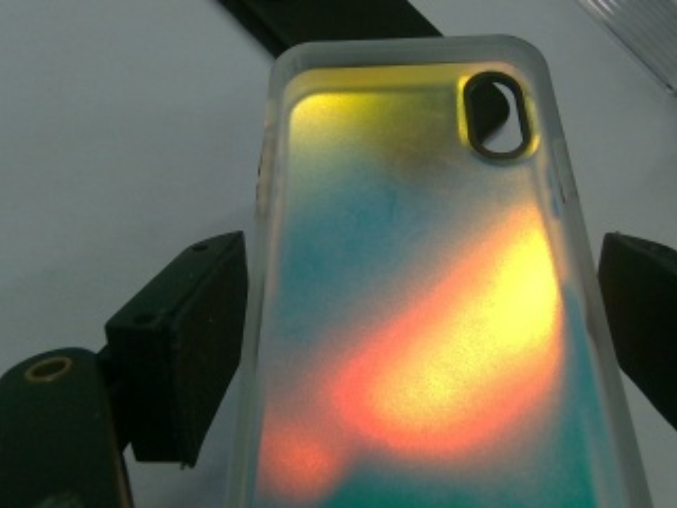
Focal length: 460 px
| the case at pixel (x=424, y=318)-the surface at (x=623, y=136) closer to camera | The case at pixel (x=424, y=318). |
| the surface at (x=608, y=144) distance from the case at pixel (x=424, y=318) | 0.208 m. |
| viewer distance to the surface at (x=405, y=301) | 0.085 m. |
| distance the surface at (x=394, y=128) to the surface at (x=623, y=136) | 0.203 m. |
